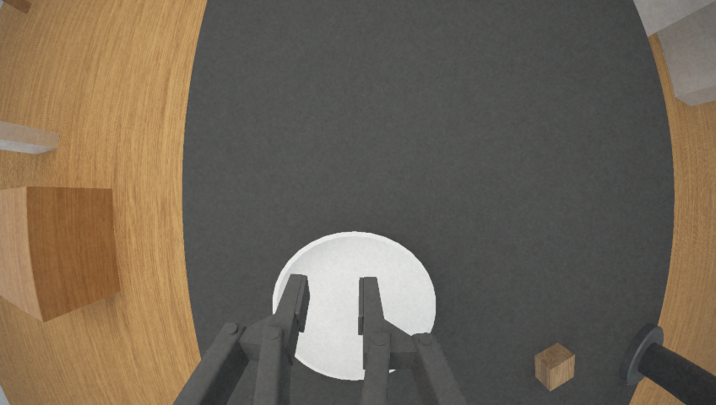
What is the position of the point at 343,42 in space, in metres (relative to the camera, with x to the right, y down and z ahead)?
(-0.012, -0.132, 0.211)

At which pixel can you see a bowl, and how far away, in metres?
[339,297], 0.210 metres

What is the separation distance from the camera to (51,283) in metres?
0.480

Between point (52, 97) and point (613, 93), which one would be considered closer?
point (613, 93)

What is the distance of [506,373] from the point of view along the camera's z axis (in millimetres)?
217

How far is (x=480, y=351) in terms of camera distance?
0.216m

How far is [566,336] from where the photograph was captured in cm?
21.7

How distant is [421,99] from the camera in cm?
21.2

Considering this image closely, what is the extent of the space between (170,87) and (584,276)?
1174mm

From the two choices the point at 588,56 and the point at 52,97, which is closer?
the point at 588,56

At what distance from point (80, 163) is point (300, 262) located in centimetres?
131.6

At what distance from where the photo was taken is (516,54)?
0.212m

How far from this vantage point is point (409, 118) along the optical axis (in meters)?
0.212

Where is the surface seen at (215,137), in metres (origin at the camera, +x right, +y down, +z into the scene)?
(-0.117, -0.054, 0.211)

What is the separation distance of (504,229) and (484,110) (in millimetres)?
99

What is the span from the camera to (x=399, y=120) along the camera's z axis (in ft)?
0.696

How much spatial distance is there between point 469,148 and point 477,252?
8.4 cm

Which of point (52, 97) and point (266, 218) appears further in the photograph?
point (52, 97)

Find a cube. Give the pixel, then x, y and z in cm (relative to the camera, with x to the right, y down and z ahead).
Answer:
[554, 366], at (18.0, 15.0, 18.8)
